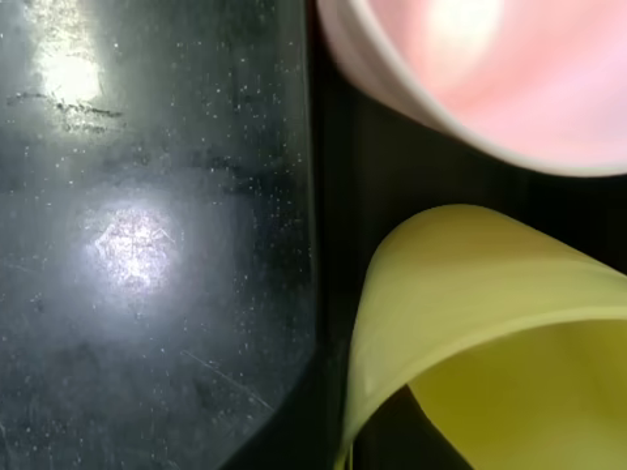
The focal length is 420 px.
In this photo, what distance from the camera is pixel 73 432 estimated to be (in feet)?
0.556

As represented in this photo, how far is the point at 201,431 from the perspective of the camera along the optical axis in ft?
0.567

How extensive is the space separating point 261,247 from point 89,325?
0.230 ft

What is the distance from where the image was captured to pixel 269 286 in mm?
160

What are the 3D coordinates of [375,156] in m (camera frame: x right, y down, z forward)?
(0.023, -0.029, 0.153)

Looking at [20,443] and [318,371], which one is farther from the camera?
[20,443]

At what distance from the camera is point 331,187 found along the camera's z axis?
153 mm

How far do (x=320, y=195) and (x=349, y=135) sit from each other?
2.4 cm

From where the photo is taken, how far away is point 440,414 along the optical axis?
0.410 feet

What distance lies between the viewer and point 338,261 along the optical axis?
6.29 inches

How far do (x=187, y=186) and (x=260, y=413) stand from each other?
96 mm

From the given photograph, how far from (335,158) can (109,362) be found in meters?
0.115

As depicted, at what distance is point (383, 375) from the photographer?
0.239ft

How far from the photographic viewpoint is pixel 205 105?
14.2 centimetres

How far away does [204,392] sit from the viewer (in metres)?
0.169

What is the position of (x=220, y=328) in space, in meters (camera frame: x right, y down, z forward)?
(-0.035, 0.036, 0.163)

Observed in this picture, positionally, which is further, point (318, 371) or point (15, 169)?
point (15, 169)

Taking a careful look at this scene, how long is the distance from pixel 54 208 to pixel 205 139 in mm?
57

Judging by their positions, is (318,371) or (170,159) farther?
(170,159)

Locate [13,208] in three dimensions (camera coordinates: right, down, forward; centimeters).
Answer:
(-10.1, -0.9, 14.5)

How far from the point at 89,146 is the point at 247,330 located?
0.085 metres
